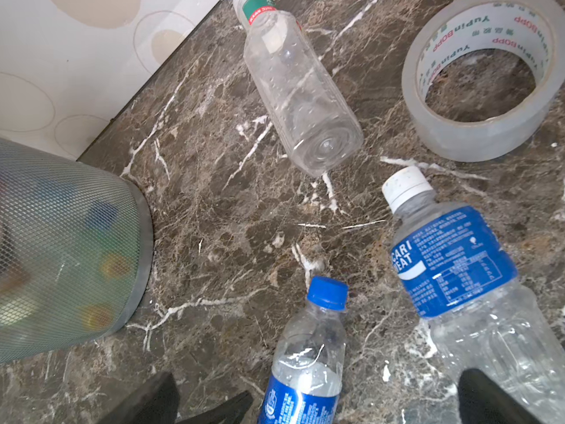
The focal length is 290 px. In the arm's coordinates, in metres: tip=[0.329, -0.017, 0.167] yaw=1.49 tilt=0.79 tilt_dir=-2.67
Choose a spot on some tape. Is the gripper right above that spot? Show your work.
Tape: pixel (513, 20)
Where the gripper would land: (406, 323)
Offset right in the picture ≈ 0.087 m
Offset up in the picture ≈ 0.190 m
Picture right, in the arm's axes = (cos(yaw), sin(yaw)) = (cos(1.49), sin(1.49)) = (0.081, 0.997)
Picture up, in the arm's axes = (-sin(yaw), cos(yaw)) = (-0.997, 0.081)
Move = offset right × picture right + offset up × picture up = 0.087 × (0.081, 0.997) + 0.190 × (-0.997, 0.081) = (-0.182, 0.102) m
Target = tip + move = (0.329, -0.017) + (-0.182, 0.102) = (0.147, 0.085) m
Distance to move = √((-0.182)² + 0.102²) = 0.209 m
Lined up (within 0.02 m)? 0.209 ≥ 0.02, so no
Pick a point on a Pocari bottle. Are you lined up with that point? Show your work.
Pocari bottle: pixel (458, 273)
Where the gripper would land: (406, 323)
Offset right in the picture ≈ 0.041 m
Offset up in the picture ≈ 0.034 m
Picture right, in the arm's axes = (cos(yaw), sin(yaw)) = (cos(1.49), sin(1.49)) = (0.081, 0.997)
Picture up, in the arm's axes = (-sin(yaw), cos(yaw)) = (-0.997, 0.081)
Move = offset right × picture right + offset up × picture up = 0.041 × (0.081, 0.997) + 0.034 × (-0.997, 0.081) = (-0.031, 0.044) m
Target = tip + move = (0.329, -0.017) + (-0.031, 0.044) = (0.298, 0.027) m
Distance to move = √((-0.031)² + 0.044²) = 0.054 m
Lined up (within 0.02 m)? 0.054 ≥ 0.02, so no
